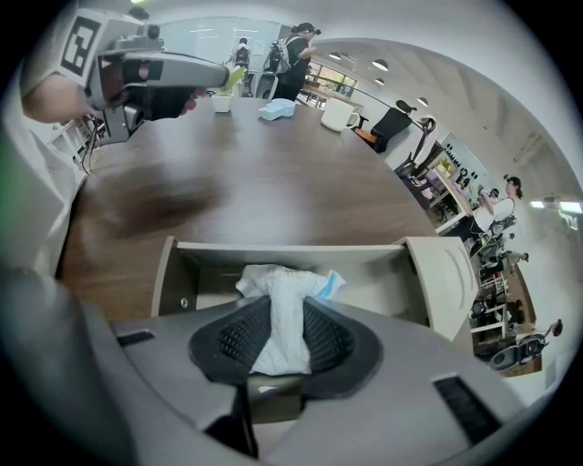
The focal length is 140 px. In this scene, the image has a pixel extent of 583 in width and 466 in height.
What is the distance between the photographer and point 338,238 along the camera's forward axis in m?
0.176

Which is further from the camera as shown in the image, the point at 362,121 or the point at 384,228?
the point at 362,121

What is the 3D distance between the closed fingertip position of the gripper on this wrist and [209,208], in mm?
127

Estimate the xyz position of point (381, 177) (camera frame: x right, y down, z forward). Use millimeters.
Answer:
(240, -140, 307)

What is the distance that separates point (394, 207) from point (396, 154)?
208.4 cm

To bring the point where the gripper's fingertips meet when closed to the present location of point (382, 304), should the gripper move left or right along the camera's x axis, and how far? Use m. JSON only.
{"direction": "right", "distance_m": 0.115}

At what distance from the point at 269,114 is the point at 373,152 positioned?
1.183 feet

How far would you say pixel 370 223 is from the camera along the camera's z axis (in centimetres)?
20.7

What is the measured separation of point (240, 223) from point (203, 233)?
0.141ft

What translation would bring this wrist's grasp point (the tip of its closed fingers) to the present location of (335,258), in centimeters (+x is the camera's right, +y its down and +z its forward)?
(4.9, -2.7, 1.3)

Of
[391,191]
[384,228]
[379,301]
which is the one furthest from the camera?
[391,191]

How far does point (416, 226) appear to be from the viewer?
0.826ft

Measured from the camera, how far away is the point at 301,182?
0.211 metres

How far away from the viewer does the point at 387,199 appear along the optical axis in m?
0.262

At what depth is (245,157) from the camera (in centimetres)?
21.0

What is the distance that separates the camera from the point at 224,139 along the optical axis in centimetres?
22.5

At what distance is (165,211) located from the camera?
0.436 ft

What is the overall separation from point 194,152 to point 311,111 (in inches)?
20.42

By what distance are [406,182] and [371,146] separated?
69.7 centimetres

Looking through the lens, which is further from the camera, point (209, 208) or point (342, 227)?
point (342, 227)

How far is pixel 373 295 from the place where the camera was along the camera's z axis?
0.135 m

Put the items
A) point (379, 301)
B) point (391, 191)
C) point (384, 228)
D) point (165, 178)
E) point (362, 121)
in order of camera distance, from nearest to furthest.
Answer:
point (379, 301) → point (165, 178) → point (384, 228) → point (391, 191) → point (362, 121)

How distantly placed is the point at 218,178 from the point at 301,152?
17.5 cm

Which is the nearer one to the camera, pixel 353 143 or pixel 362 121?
pixel 353 143

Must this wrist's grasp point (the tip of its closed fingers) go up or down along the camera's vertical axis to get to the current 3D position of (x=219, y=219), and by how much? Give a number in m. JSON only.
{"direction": "up", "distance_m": 0.065}

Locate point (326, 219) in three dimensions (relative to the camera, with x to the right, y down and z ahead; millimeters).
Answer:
(51, -14, 186)

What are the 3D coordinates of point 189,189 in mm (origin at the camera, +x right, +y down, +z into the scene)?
(-133, -54, 156)
